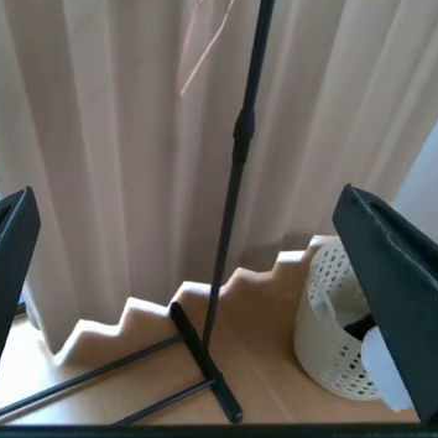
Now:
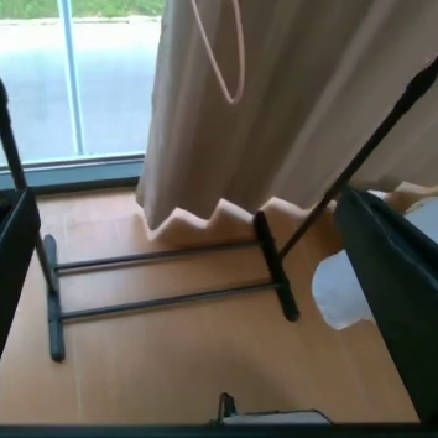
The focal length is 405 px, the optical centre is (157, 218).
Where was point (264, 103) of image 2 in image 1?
[124, 191]
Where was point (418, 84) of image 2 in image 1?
[242, 130]
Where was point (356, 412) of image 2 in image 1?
out of view
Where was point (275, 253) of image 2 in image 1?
[199, 344]
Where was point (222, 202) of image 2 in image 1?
[129, 301]
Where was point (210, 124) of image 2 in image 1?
[73, 225]
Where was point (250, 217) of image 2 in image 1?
[165, 310]
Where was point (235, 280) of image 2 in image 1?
[163, 388]
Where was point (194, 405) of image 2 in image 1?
out of view
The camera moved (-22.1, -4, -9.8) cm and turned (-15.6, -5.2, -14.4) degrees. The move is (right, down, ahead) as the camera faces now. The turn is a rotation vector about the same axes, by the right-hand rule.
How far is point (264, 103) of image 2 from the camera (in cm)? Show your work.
Match in image 1: (124, 191)
Lens distortion: small
With the camera's turn undone = (124, 191) rotated by (15.6, 5.2, 14.4) degrees = (182, 73)
Parallax in x = 182 - 264 = -82 px
Pixels from centre = 182 - 157 = 25 px
Depth = (focal length × move right - pixels from centre × move ahead) / parallax = (405 × (-22.1) - 25 × (-9.8)) / (-82) = (-8950.5 - (-245)) / (-82) = -8705.5 / (-82) = 106.2 cm
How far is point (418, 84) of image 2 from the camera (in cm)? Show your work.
Match in image 1: (242, 130)
Lens distortion: too large to triangulate
Depth by eye ≈ 72.4 cm
